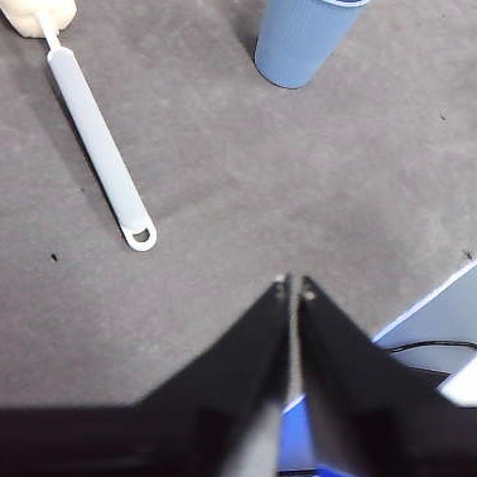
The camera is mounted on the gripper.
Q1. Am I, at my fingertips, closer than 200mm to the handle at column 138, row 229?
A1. no

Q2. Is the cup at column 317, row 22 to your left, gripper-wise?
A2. no

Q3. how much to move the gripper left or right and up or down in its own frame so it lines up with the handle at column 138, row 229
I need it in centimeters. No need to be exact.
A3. 10cm left, 9cm down

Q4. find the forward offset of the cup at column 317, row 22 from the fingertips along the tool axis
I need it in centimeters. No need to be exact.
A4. around 35cm

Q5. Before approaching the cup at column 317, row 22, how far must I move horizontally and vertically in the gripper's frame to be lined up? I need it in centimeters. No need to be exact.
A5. 2cm right, 3cm up

